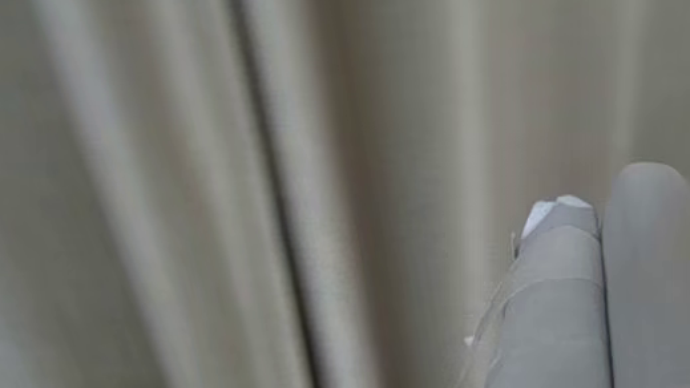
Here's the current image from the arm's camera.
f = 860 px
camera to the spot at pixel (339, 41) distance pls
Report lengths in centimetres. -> The spot at pixel (339, 41) is at a depth of 53.7 cm.
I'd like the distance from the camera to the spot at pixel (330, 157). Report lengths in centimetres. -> The camera's distance to the spot at pixel (330, 157) comes out to 56.4 cm.
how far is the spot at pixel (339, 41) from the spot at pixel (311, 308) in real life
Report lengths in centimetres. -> A straight line from the spot at pixel (311, 308) to the spot at pixel (339, 41) would be 18.9 cm long.
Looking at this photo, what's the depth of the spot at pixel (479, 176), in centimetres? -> The spot at pixel (479, 176) is at a depth of 58.5 cm.
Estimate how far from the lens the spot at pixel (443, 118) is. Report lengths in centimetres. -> The spot at pixel (443, 118) sits 56.0 cm from the camera.
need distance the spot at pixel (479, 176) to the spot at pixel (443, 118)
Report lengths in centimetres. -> Between the spot at pixel (479, 176) and the spot at pixel (443, 118), the distance is 5.2 cm.
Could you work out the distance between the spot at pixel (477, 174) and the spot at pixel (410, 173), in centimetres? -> The actual distance between the spot at pixel (477, 174) and the spot at pixel (410, 173) is close to 4.6 cm.
